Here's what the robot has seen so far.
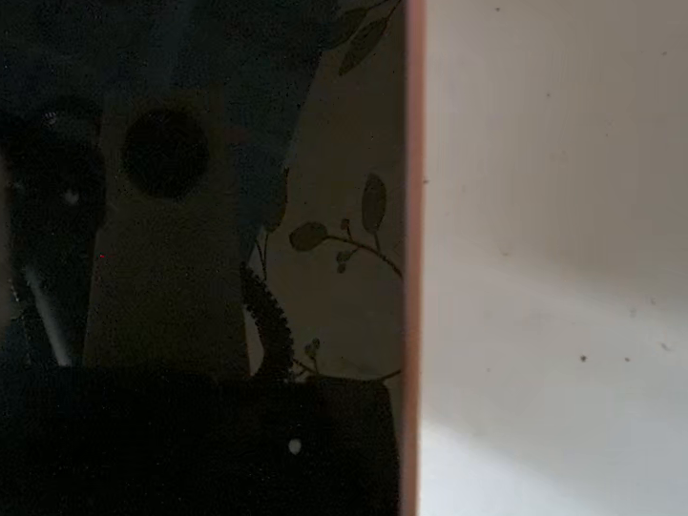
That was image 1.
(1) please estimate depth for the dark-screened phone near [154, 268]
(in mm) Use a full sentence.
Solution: From where the picture was taken, the dark-screened phone near [154, 268] is about 82 mm away.
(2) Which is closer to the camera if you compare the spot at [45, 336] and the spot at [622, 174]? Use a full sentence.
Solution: Weighing the spot at [45, 336] against the spot at [622, 174] for camera distance, the nearer is the spot at [45, 336].
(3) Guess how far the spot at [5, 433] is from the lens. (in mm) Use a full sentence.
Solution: In this image, the depth of the spot at [5, 433] is roughly 78 mm.
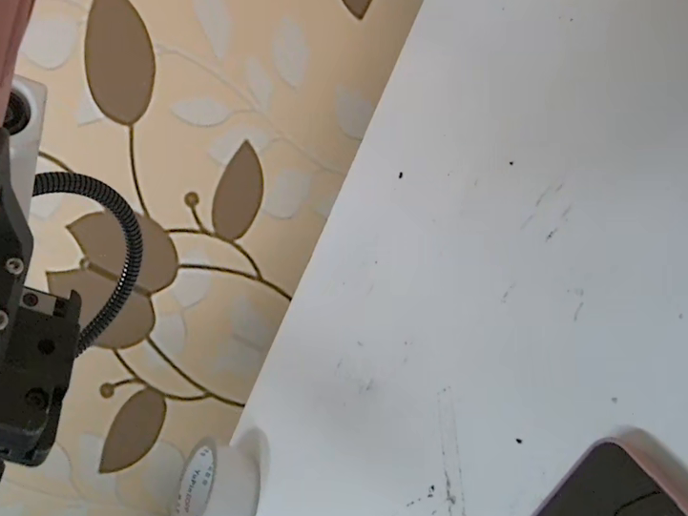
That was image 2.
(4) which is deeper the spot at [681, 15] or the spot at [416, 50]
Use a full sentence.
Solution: Between the spot at [416, 50] and the spot at [681, 15], the one that lies farther from the camera is the spot at [416, 50].
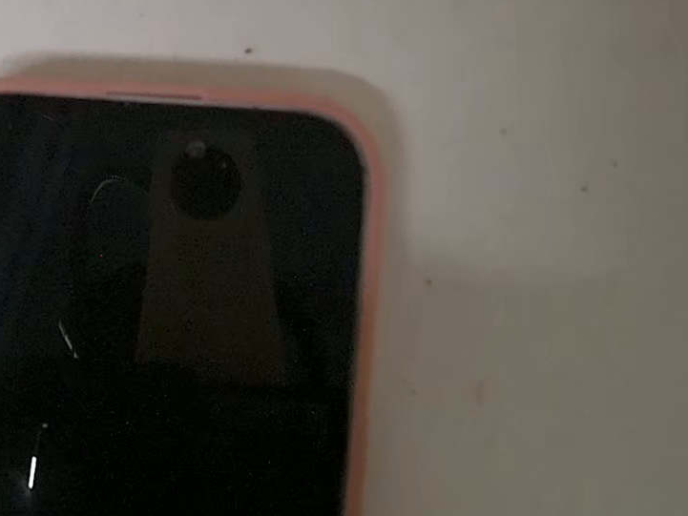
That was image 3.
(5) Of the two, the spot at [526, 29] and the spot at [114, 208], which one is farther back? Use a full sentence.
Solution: Given the spot at [526, 29] and the spot at [114, 208], the farther one from the lens is the spot at [526, 29].
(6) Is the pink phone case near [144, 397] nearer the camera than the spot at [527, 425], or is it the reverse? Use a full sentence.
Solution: When the pink phone case near [144, 397] and the spot at [527, 425] are compared by distance to the camera, the closer is the pink phone case near [144, 397].
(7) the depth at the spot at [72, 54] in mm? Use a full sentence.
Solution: Along the camera's viewing axis, the spot at [72, 54] is 103 mm out.
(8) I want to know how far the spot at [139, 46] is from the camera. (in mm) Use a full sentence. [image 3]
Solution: The spot at [139, 46] is at a depth of 106 mm.
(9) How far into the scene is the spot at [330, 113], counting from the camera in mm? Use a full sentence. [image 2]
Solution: Seen from the camera, the spot at [330, 113] lies at a depth of 797 mm.
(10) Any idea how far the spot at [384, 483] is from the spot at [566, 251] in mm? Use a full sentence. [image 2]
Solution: The spot at [566, 251] lies at a distance from the spot at [384, 483] of about 182 mm.
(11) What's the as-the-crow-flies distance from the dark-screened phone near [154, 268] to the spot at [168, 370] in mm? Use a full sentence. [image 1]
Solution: A straight line from the dark-screened phone near [154, 268] to the spot at [168, 370] would be 13 mm long.
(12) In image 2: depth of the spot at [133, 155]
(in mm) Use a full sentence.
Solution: The image puts the spot at [133, 155] at a depth of 701 mm.
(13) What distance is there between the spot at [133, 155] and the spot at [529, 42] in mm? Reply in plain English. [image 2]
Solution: Straight-line distance, the spot at [133, 155] to the spot at [529, 42]: 401 mm.
